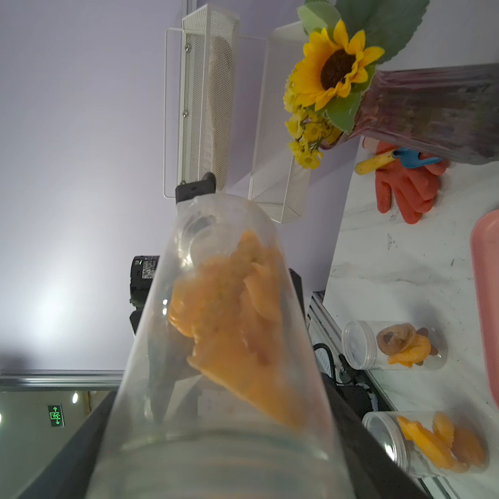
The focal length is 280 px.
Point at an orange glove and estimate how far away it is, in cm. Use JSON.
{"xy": [414, 184], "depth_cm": 43.8}
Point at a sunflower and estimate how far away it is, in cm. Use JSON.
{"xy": [326, 73], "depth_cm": 27.5}
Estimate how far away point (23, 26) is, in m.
0.545
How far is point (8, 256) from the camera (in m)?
0.716
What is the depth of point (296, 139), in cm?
32.7
